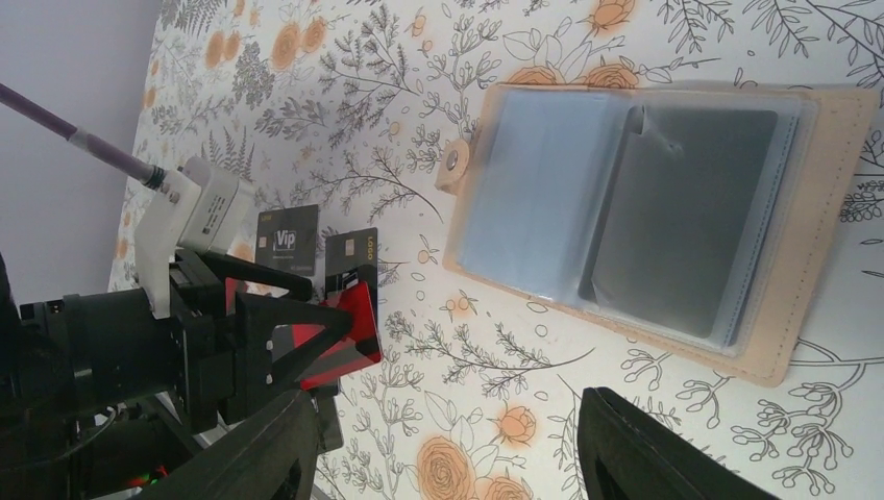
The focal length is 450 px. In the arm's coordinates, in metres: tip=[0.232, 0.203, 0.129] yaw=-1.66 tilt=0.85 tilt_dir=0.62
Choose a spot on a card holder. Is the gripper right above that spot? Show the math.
Card holder: pixel (636, 210)
Spot straight below the gripper: (628, 370)
Offset right in the image ≈ 0.010 m
Offset up in the image ≈ 0.066 m
Image right, in the arm's axes = (cos(yaw), sin(yaw)) = (cos(-1.66), sin(-1.66)) = (-0.089, -0.996)
Image up, in the arm's axes = (-sin(yaw), cos(yaw)) = (0.996, -0.089)
Move = offset right × image right + offset up × image up = 0.010 × (-0.089, -0.996) + 0.066 × (0.996, -0.089) = (0.065, -0.016) m
New position = tip + move = (0.232, 0.203) + (0.065, -0.016) = (0.297, 0.187) m
Length of the move = √(0.065² + (-0.016)²) = 0.067 m
Lined up (within 0.02 m)? 0.067 ≥ 0.02, so no
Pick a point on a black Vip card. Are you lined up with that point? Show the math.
Black Vip card: pixel (287, 226)
Spot straight below the gripper: (628, 370)
Offset right in the image ≈ -0.255 m
Offset up in the image ≈ 0.100 m
Image right, in the arm's axes = (cos(yaw), sin(yaw)) = (cos(-1.66), sin(-1.66)) = (-0.089, -0.996)
Image up, in the arm's axes = (-sin(yaw), cos(yaw)) = (0.996, -0.089)
Move = offset right × image right + offset up × image up = -0.255 × (-0.089, -0.996) + 0.100 × (0.996, -0.089) = (0.122, 0.245) m
New position = tip + move = (0.232, 0.203) + (0.122, 0.245) = (0.354, 0.448) m
Length of the move = √(0.122² + 0.245²) = 0.274 m
Lined up (within 0.02 m)? 0.274 ≥ 0.02, so no
